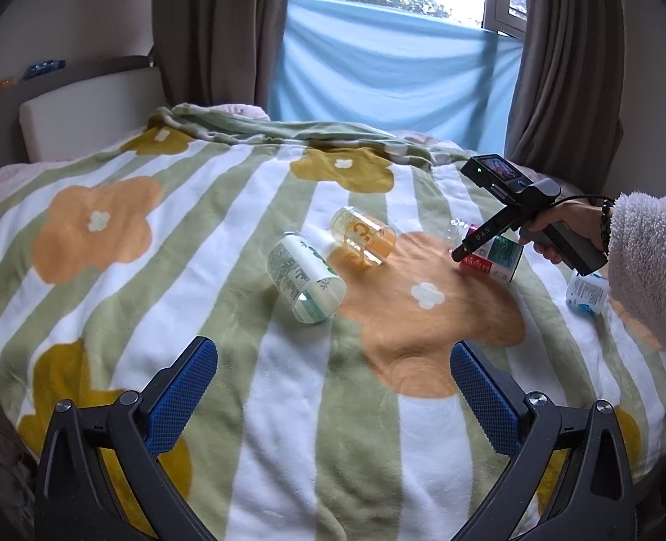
Question: Which is farther out, point x=269, y=211 or point x=495, y=148?
Answer: Point x=495, y=148

Question: How far off is point x=405, y=335 from whoever took this picture, in centimeters?
Answer: Approximately 30.7cm

Question: Say whether point x=366, y=203 is located less than 39cm from the camera that shot this.
Answer: No

